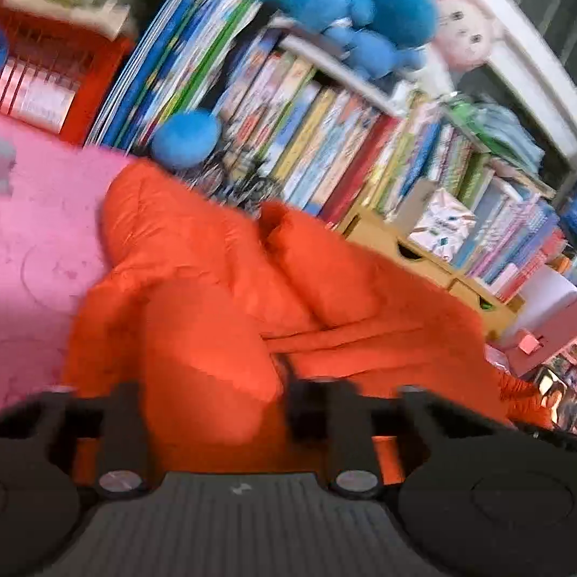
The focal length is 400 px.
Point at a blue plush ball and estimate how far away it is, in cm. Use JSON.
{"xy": [183, 142], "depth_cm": 42.5}
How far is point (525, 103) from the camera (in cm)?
67.2
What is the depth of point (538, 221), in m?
0.653
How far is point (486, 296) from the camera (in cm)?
67.0
